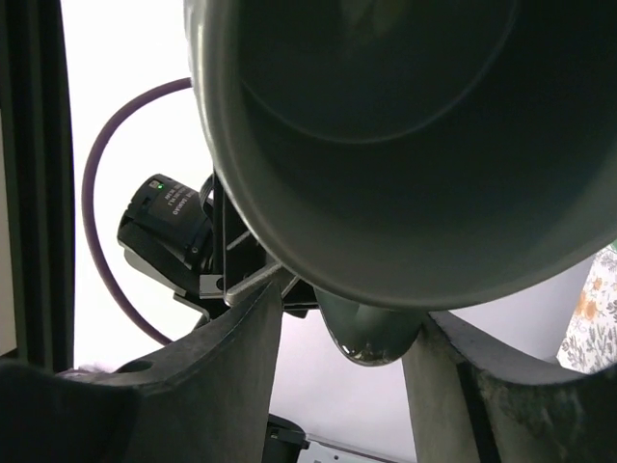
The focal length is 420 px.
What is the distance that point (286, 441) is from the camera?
484 millimetres

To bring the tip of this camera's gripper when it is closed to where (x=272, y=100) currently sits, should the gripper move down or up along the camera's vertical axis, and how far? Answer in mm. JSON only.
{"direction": "up", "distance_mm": 57}

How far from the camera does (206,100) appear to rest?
0.058 meters

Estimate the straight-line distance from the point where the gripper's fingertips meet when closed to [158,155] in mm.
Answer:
589

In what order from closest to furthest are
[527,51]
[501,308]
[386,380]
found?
[527,51], [501,308], [386,380]

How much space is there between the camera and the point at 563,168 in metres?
0.095

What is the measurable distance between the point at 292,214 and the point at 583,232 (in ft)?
0.200

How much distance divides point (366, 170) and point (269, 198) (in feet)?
0.166

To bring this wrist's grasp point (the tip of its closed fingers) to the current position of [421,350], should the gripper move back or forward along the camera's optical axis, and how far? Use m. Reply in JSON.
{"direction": "back", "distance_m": 0.047}

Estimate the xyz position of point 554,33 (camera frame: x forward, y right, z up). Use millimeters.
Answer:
(108, 67, 54)

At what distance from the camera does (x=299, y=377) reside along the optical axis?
77.8cm

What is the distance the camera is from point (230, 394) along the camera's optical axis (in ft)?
0.280

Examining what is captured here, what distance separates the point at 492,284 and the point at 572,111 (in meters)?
0.052

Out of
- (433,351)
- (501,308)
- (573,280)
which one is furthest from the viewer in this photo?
(501,308)

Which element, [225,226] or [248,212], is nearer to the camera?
[248,212]

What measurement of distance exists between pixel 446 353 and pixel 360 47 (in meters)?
0.087

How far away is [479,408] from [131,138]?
27.25 inches

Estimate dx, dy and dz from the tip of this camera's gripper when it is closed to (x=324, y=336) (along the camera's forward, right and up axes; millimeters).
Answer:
(601, 19, -169)

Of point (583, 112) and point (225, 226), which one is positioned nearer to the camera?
point (583, 112)

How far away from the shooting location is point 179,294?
0.973 feet

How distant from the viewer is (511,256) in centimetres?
8.6

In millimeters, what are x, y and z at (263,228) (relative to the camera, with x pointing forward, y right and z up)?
(70, -7, 1)

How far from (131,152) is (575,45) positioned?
0.666 metres

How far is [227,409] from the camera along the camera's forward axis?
0.270ft

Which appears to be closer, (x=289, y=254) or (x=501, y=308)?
(x=289, y=254)

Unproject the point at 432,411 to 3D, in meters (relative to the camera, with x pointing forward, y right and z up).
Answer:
(0.089, 0.027, -0.039)

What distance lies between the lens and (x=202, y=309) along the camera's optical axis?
29.8 centimetres
